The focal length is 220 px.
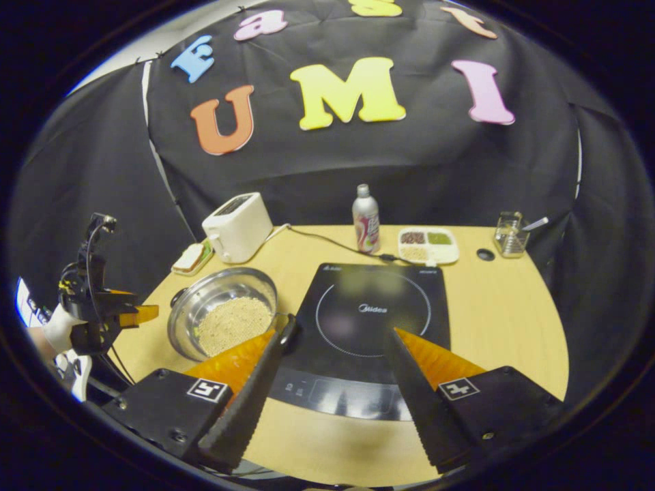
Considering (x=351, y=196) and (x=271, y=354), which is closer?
(x=271, y=354)

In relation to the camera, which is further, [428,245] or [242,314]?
[428,245]

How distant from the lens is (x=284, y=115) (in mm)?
633

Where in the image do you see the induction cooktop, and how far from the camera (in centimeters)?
(370,320), 35.2 centimeters

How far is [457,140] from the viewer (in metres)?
0.540

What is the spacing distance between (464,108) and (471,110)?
0.090ft

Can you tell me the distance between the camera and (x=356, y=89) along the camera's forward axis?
0.538m

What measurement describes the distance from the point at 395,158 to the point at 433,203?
220mm

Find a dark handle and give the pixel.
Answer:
[288, 329]

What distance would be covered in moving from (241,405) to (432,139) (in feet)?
2.540

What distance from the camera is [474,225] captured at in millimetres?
689

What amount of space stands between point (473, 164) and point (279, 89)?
72.6cm

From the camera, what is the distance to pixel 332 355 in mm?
308

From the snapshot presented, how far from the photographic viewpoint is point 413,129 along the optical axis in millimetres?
569

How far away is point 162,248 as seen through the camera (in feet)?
2.687

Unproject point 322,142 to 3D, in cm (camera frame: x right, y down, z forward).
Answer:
(-1.8, -39.2, 66.5)

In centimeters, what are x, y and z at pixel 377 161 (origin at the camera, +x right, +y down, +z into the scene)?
(16.3, -31.1, 66.2)

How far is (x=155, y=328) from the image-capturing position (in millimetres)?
457
